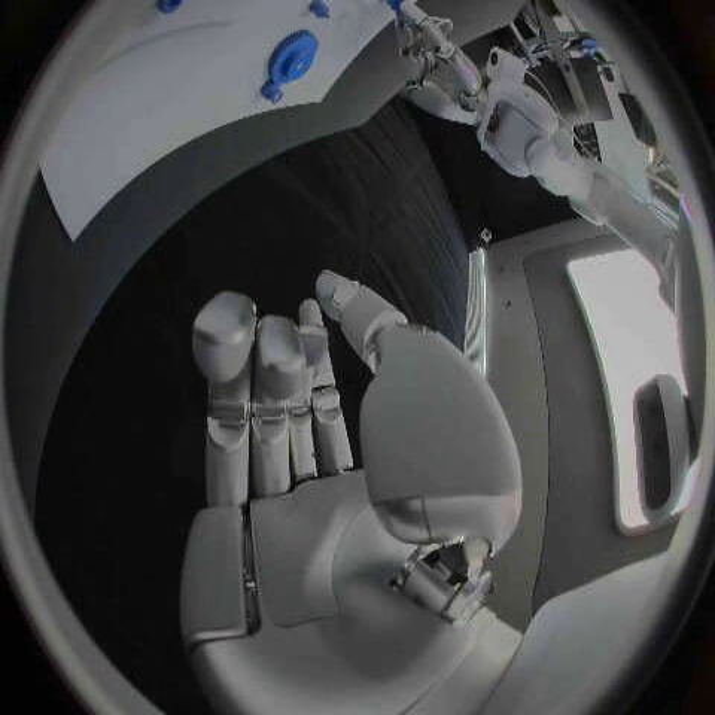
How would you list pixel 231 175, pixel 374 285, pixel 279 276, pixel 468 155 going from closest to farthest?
pixel 231 175 → pixel 279 276 → pixel 374 285 → pixel 468 155

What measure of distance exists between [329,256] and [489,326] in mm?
1971

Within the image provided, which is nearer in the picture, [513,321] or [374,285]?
[374,285]

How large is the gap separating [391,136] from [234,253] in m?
1.481

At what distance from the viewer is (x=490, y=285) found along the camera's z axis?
6.717 feet

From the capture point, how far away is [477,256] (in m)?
2.325

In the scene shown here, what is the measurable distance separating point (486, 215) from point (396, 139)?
154.7 centimetres

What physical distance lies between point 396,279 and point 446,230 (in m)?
1.201

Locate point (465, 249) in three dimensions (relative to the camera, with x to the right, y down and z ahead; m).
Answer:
(1.538, -1.160, 2.324)

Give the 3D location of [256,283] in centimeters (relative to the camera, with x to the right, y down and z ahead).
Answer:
(-29.8, -18.3, 57.6)

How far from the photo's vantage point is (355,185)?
0.908 metres

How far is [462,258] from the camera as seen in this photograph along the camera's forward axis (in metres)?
2.175

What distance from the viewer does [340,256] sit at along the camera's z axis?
82.8 centimetres

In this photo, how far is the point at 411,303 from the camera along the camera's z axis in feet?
4.032

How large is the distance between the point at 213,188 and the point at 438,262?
1741mm

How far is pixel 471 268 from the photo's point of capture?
2.360m

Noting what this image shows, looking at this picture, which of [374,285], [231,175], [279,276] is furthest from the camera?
[374,285]

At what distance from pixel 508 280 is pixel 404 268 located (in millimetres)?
1690

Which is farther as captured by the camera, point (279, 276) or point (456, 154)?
point (456, 154)

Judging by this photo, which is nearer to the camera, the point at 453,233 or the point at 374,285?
the point at 374,285

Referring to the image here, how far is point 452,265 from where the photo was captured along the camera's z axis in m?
1.843

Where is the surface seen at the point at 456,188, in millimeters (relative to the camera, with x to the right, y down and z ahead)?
(1286, -1655, 1947)

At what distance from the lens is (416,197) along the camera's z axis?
1386mm
